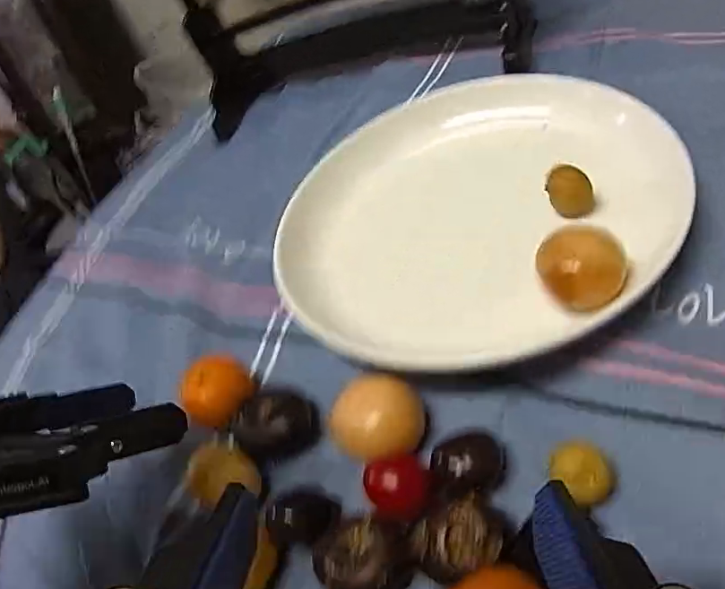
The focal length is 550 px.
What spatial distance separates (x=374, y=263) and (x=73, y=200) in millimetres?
2066

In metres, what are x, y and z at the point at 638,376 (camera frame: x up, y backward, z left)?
(-0.036, -0.228, -0.126)

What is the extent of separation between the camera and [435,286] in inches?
12.41

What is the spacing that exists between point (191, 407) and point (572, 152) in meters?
0.290

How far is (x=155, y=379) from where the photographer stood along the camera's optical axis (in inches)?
14.63

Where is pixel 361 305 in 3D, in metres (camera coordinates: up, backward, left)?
(-0.006, -0.325, 0.001)

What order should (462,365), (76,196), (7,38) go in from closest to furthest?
(462,365) < (7,38) < (76,196)

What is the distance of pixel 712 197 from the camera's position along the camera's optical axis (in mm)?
270

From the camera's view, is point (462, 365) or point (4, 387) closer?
point (462, 365)

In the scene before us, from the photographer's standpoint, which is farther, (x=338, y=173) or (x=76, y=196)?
(x=76, y=196)

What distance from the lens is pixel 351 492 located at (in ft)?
0.845

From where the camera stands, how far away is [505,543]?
0.640 ft

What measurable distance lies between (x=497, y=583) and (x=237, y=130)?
0.572 meters

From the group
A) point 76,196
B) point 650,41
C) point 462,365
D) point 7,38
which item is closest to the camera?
point 462,365

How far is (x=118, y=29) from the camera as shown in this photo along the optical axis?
148.5cm

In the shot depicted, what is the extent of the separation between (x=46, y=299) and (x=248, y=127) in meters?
0.293

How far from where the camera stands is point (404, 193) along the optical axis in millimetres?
383

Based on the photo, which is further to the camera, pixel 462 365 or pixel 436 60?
pixel 436 60

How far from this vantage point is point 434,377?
11.03 inches

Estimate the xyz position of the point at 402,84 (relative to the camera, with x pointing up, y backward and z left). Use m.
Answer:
(0.209, -0.519, -0.037)

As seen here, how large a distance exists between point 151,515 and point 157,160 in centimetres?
47.2

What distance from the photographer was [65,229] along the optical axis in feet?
7.579
